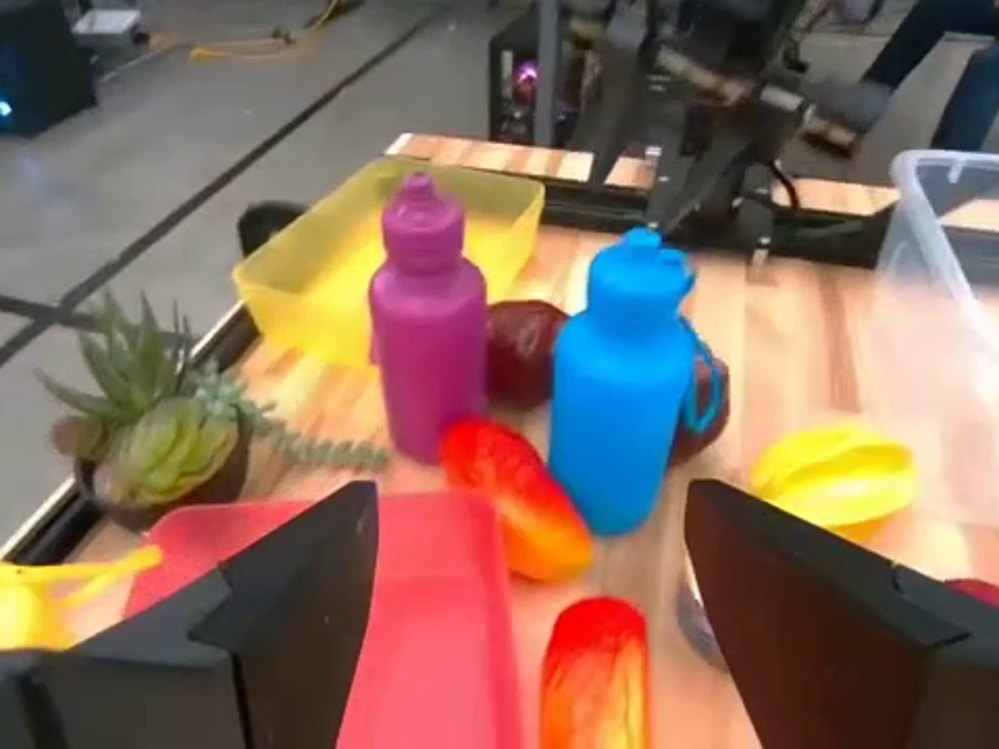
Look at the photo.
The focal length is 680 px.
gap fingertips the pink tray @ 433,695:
29 centimeters
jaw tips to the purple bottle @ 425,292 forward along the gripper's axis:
29 centimeters
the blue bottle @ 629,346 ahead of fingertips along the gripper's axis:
23 centimeters
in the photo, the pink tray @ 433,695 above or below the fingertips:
Below
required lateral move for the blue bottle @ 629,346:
Right
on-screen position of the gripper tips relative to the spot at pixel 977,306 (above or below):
Below
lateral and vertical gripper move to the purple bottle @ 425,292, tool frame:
4 centimeters to the left and 3 centimeters down
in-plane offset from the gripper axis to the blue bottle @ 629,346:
6 centimeters to the right and 4 centimeters down
